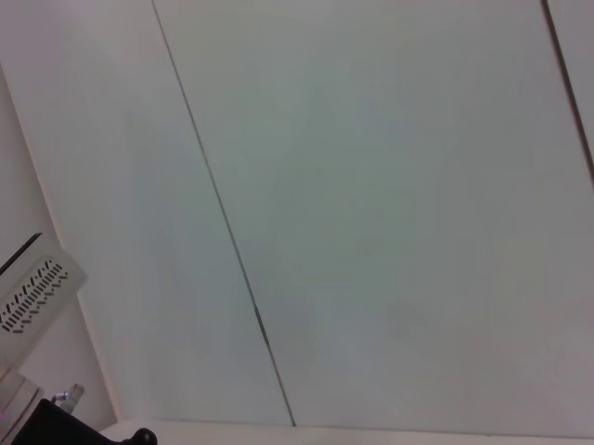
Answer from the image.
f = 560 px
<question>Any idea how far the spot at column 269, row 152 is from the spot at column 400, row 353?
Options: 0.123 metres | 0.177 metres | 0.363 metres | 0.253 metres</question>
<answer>0.253 metres</answer>
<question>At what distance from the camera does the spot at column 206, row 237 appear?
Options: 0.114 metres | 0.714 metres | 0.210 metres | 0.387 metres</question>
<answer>0.714 metres</answer>
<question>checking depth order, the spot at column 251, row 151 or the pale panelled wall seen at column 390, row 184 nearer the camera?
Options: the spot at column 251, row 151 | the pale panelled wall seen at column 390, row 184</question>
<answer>the pale panelled wall seen at column 390, row 184</answer>
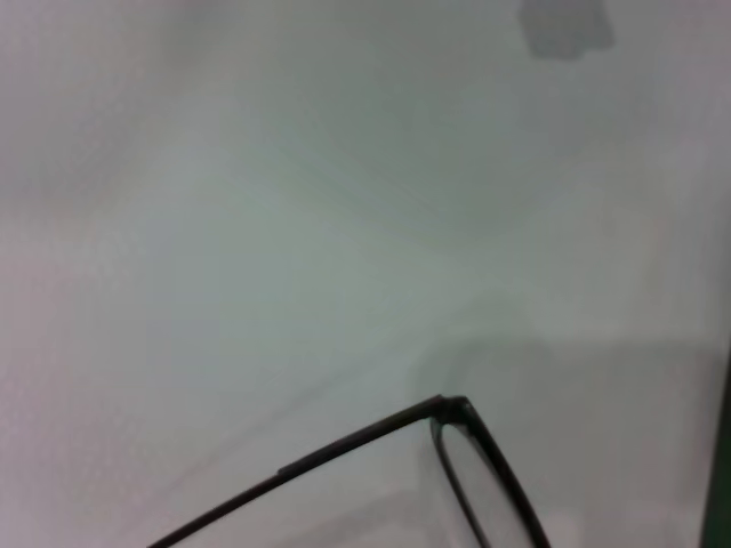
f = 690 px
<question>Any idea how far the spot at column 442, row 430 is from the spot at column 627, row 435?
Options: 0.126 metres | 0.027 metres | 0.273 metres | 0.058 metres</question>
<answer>0.058 metres</answer>
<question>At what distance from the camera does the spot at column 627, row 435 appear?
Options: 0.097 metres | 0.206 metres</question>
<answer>0.206 metres</answer>
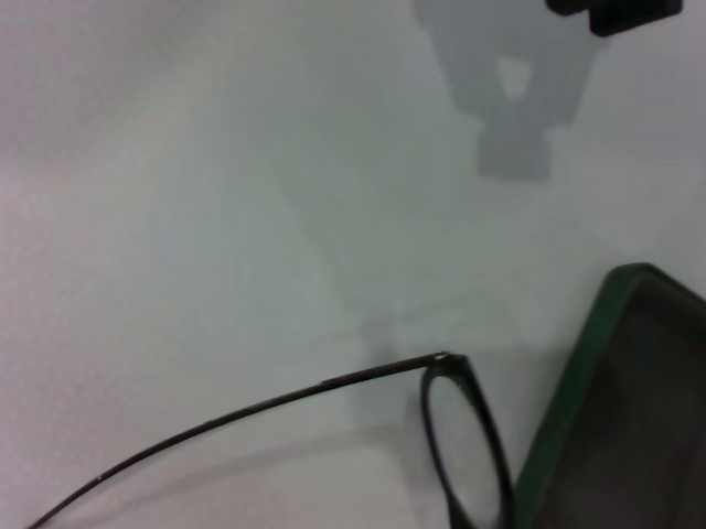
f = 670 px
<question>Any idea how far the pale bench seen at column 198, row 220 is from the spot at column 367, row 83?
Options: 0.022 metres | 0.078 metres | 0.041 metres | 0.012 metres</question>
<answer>0.078 metres</answer>
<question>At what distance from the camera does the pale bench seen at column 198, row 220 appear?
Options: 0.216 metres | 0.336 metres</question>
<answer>0.216 metres</answer>
